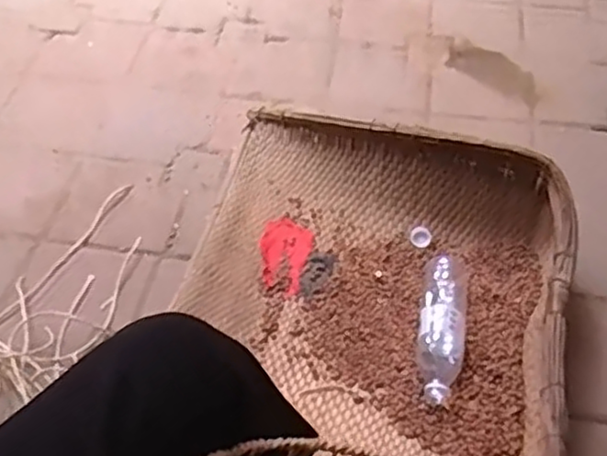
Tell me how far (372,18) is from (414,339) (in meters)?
0.90

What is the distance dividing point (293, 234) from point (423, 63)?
0.59 meters

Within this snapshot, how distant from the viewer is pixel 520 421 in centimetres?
88.8

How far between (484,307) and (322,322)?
0.25 metres

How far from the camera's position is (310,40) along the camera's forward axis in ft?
5.05

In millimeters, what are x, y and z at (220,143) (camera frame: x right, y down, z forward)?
(-157, -160, 1331)

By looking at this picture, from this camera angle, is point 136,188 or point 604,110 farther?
point 604,110

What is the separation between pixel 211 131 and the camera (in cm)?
134.3

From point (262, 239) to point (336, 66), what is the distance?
1.725 ft

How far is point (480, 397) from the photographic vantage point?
92.5 cm

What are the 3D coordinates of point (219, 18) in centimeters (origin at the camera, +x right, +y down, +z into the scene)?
(-19.3, -47.8, 159.9)

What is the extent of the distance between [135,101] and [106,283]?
17.77 inches

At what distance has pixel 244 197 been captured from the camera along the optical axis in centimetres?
116.6

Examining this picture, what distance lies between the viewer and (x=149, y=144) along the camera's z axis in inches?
51.64

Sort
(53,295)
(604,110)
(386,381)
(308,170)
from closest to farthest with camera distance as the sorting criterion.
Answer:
(386,381) → (53,295) → (308,170) → (604,110)

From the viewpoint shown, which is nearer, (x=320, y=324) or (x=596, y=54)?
(x=320, y=324)

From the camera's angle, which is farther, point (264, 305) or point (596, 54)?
point (596, 54)

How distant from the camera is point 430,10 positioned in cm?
163.5

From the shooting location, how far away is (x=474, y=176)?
110.9 cm

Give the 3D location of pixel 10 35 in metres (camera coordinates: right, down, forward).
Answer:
(-0.621, -0.408, 1.503)

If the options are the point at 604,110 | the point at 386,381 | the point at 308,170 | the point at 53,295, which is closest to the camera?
the point at 386,381

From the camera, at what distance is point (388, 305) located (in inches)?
40.90

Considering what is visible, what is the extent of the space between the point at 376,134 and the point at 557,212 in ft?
1.03
